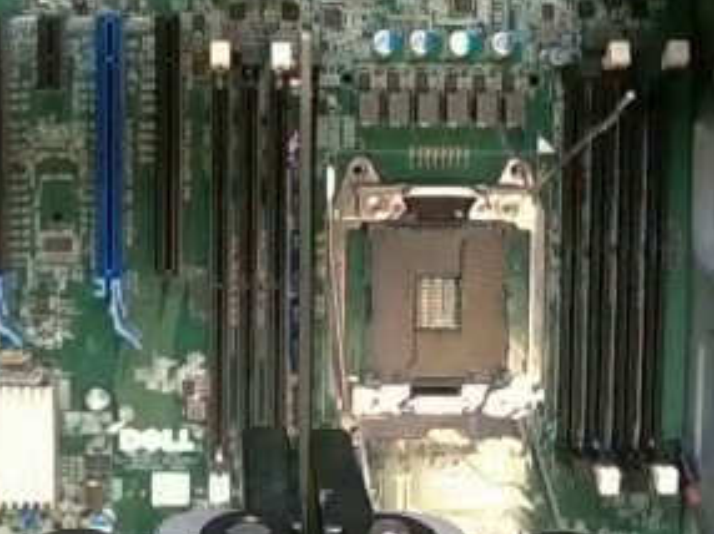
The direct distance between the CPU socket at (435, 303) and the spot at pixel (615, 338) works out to 0.066 m.
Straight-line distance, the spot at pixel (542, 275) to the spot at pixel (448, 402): 0.057 m.
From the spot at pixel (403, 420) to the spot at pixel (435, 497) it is 0.032 m.
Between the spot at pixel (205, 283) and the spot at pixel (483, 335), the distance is 0.101 m.
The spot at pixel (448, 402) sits 0.364 m from the camera.
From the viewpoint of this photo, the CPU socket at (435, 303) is 0.359 m away.
